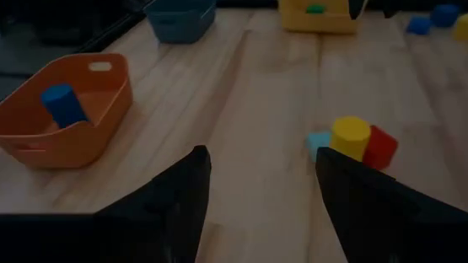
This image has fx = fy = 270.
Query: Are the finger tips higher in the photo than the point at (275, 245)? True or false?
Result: True.
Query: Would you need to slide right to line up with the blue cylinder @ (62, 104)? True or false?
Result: false
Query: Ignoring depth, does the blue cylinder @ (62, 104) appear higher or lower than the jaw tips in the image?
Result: The blue cylinder @ (62, 104) is higher in the image.
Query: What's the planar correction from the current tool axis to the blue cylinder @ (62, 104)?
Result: You'd move 0.196 m to the left and 0.031 m down.
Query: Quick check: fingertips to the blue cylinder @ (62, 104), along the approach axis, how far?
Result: The blue cylinder @ (62, 104) is 0.168 m ahead.
